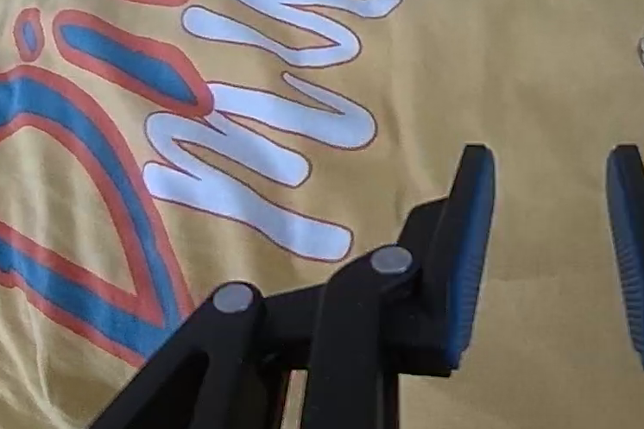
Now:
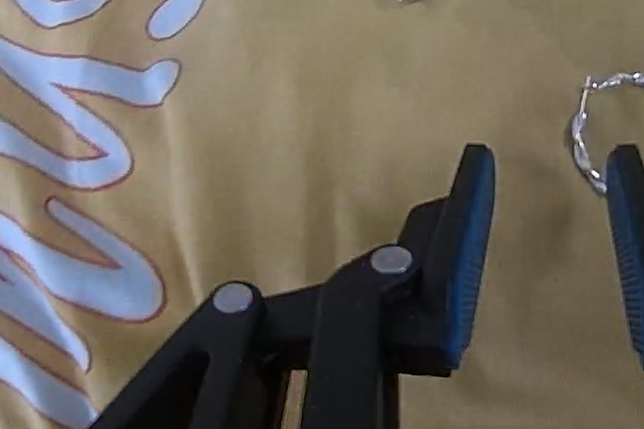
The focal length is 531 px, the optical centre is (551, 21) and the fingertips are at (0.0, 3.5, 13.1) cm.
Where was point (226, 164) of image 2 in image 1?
[437, 54]
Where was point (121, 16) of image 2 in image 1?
out of view
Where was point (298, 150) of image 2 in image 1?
[484, 50]
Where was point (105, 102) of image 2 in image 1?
[340, 12]
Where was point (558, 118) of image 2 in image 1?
[632, 42]
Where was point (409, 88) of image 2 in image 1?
[548, 19]
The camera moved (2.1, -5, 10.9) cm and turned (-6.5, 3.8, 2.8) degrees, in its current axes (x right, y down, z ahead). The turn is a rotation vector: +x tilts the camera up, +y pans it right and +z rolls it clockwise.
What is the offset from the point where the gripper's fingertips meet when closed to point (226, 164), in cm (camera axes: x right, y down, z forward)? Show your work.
In image 1: (437, 54)
Lens distortion: too large to triangulate
Depth: about 12.5 cm
Right of the camera: about -9.1 cm
Down from the camera: about 4.0 cm
Offset = (right, down, depth) - fingertips = (-9.1, 4.0, 12.5) - (0.0, 3.5, 13.1) = (-9.1, 0.5, -0.6) cm
Would the fingertips close on that exact spot? no
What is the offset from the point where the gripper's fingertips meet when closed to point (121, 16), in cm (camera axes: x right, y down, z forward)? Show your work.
In image 1: out of view, so can't triangulate
Depth: about 13.8 cm
Right of the camera: about -14.8 cm
Down from the camera: about -0.2 cm
Offset = (right, down, depth) - fingertips = (-14.8, -0.2, 13.8) - (0.0, 3.5, 13.1) = (-14.8, -3.7, 0.7) cm
Would the fingertips close on that exact spot? no
